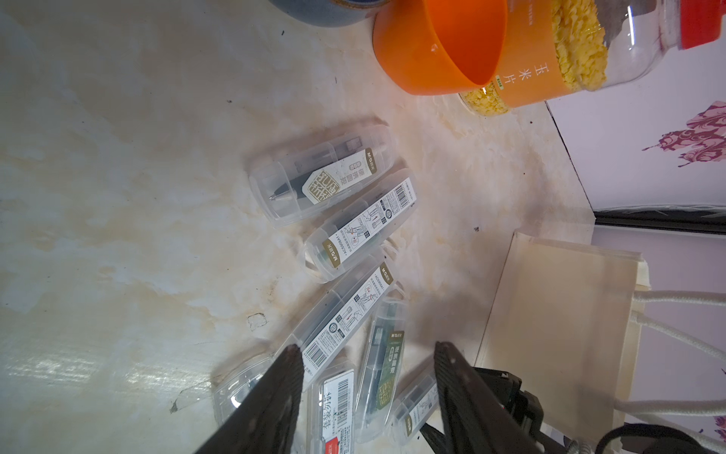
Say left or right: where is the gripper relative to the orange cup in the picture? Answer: left
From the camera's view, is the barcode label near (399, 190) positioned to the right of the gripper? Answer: yes
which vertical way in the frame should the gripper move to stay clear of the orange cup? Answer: down
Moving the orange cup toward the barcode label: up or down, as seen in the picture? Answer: down
